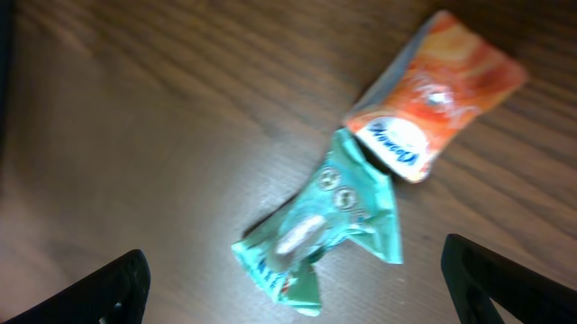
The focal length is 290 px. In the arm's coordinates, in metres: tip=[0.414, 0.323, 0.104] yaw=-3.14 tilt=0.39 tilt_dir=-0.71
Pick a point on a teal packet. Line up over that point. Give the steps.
Teal packet: at (341, 210)
Spot straight below the gripper: (325, 201)
Offset right in the picture: about 0.009 m
Offset up in the picture: about -0.004 m
Picture right, in the arm's axes = (cos(yaw), sin(yaw)) = (cos(-3.14), sin(-3.14)) = (-1.000, -0.002)
Picture up, in the arm's axes = (-sin(yaw), cos(yaw)) = (0.002, -1.000)
Move = offset right * picture right + offset up * picture up = 0.009 * (-1.000, -0.002) + (-0.004) * (0.002, -1.000) = (-0.009, 0.004) m
Goal = tip + move = (0.414, 0.323) + (-0.009, 0.004) = (0.405, 0.327) m
Length of the move = sqrt((-0.009)^2 + 0.004^2) = 0.010 m
Lined up to begin with (within 0.02 m)? 0.010 < 0.02, so yes
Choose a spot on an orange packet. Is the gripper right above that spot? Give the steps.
Orange packet: at (449, 77)
Spot straight below the gripper: (325, 201)
Offset right in the picture: about 0.056 m
Offset up in the picture: about 0.066 m
Picture right, in the arm's axes = (cos(yaw), sin(yaw)) = (cos(-3.14), sin(-3.14)) = (-1.000, -0.002)
Picture up, in the arm's axes = (-sin(yaw), cos(yaw)) = (0.002, -1.000)
Move = offset right * picture right + offset up * picture up = 0.056 * (-1.000, -0.002) + 0.066 * (0.002, -1.000) = (-0.056, -0.066) m
Goal = tip + move = (0.414, 0.323) + (-0.056, -0.066) = (0.358, 0.257) m
Length of the move = sqrt((-0.056)^2 + (-0.066)^2) = 0.087 m
Lined up (within 0.02 m)? 0.087 >= 0.02, so no
